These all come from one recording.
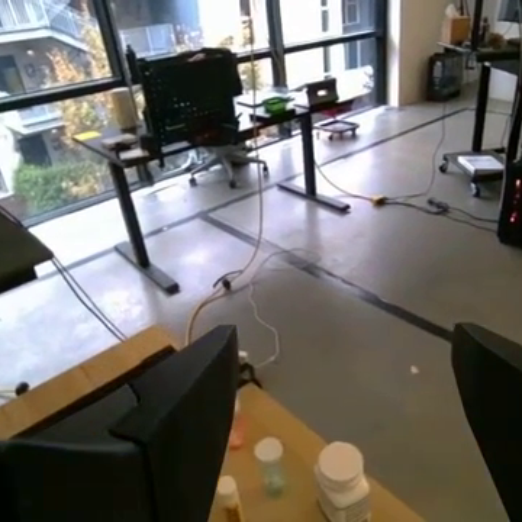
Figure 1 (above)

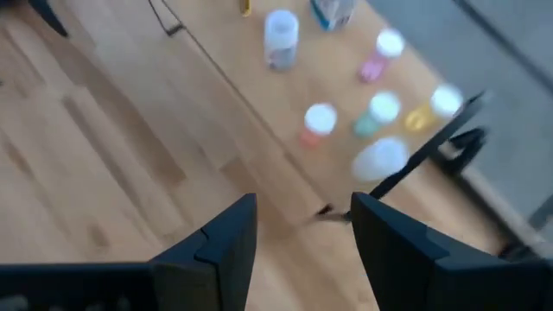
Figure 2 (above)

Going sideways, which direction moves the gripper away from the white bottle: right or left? left
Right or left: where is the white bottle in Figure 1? right
